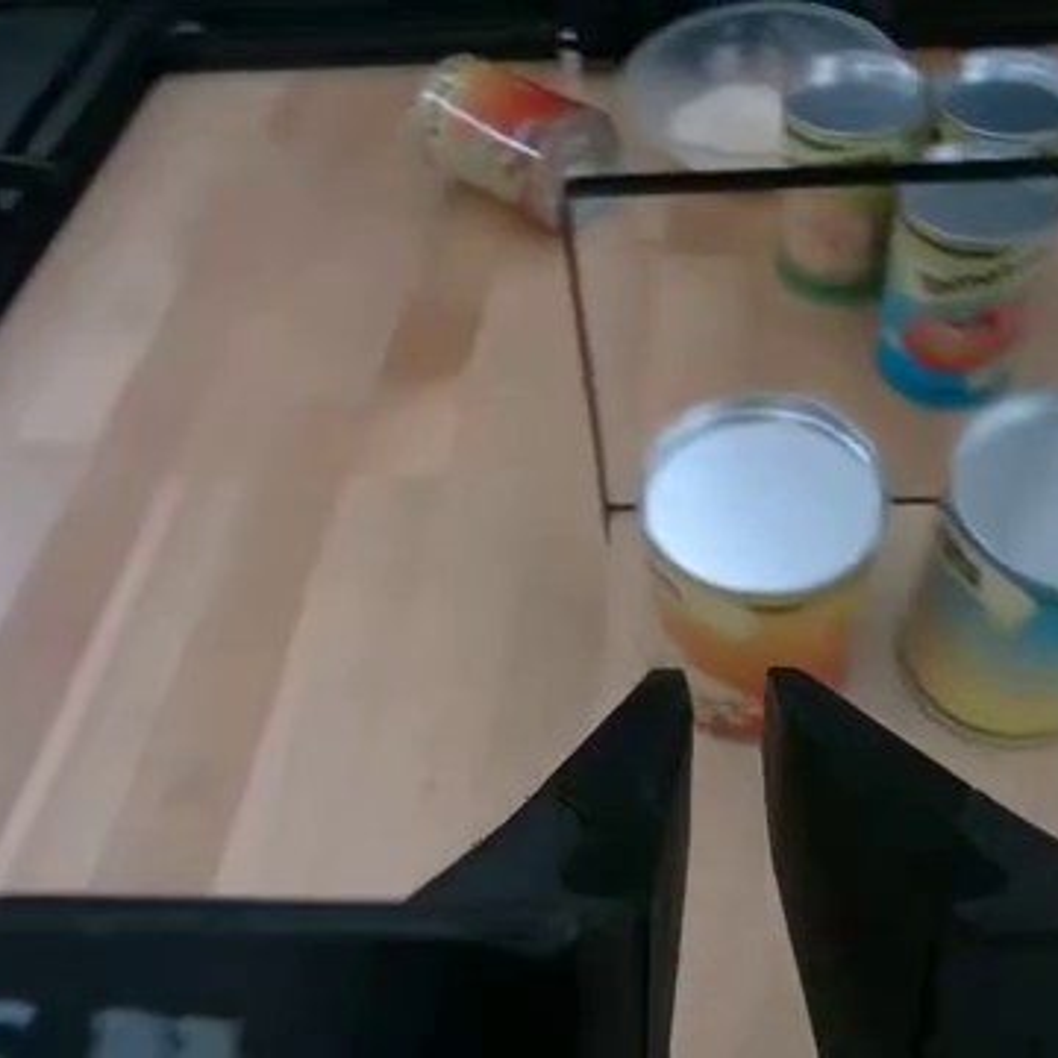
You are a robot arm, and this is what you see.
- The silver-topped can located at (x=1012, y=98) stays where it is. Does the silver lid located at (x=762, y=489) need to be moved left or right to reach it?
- right
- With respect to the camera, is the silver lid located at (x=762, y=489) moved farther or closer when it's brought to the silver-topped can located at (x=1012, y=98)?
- farther
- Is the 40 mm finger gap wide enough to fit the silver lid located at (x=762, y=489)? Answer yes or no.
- no
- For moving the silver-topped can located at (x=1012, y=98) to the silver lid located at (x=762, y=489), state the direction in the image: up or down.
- down
